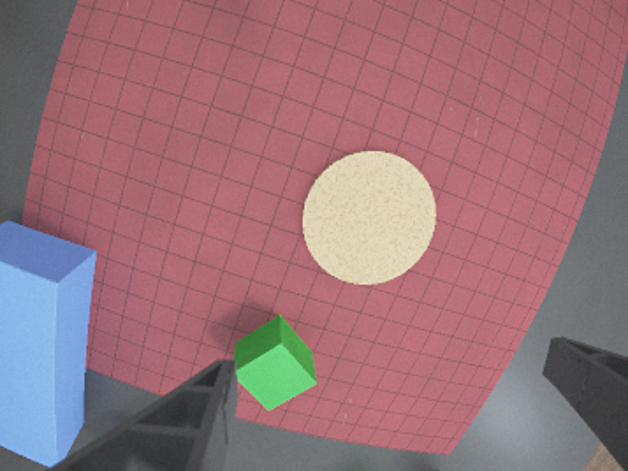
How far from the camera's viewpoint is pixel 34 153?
257 mm

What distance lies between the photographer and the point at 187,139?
26.8 cm

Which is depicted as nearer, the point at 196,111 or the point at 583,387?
the point at 583,387

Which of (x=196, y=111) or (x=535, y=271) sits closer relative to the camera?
(x=196, y=111)

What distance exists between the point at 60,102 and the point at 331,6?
0.207 metres

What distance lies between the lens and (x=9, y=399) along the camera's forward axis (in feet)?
0.792

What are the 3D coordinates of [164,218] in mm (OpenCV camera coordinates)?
(-107, -11, 282)

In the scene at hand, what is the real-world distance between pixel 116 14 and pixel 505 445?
54.6 cm

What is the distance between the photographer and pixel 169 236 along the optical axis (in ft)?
0.939

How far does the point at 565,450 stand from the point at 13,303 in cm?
59.7

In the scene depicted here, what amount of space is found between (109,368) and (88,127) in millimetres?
201

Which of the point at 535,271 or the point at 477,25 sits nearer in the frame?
the point at 477,25

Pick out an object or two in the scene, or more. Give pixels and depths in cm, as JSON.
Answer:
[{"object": "cube", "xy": [275, 364], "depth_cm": 27.5}, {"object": "coaster", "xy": [368, 217], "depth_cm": 29.2}, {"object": "box", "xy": [25, 338], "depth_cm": 22.8}]

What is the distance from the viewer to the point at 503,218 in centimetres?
30.9

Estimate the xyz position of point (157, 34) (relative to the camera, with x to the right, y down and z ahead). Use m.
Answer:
(-0.106, -0.137, 0.245)

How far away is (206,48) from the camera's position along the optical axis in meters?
0.252

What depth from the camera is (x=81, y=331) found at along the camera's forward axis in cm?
28.5

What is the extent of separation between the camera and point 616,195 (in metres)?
0.317
